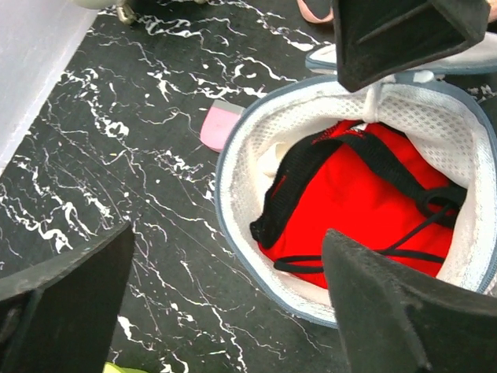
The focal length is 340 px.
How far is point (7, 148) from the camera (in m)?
0.55
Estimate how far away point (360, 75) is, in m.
0.18
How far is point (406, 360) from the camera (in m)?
0.08
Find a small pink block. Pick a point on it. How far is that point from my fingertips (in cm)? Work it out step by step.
Where the fingertips would meet: at (226, 235), depth ≈ 14.9 cm
Small pink block: at (223, 114), depth ≈ 36.7 cm
Forward = object depth − fingertip depth = 36.7 − 14.9 = 21.8 cm
Right of the fingertips ≈ -0.5 cm
Down from the fingertips ≈ -10.2 cm
Straight-line distance = √(forward² + right² + down²) = √(21.8² + (-0.5)² + (-10.2)²) = 24.1 cm
